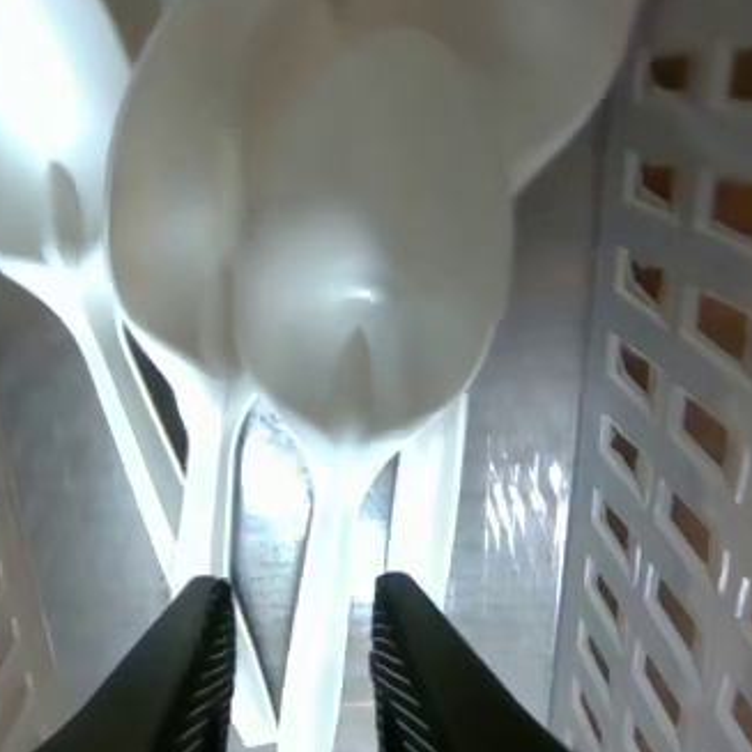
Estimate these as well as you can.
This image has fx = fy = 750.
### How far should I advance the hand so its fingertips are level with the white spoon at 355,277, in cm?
1.9 centimetres.

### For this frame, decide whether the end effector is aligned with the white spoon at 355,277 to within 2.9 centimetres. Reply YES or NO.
NO.

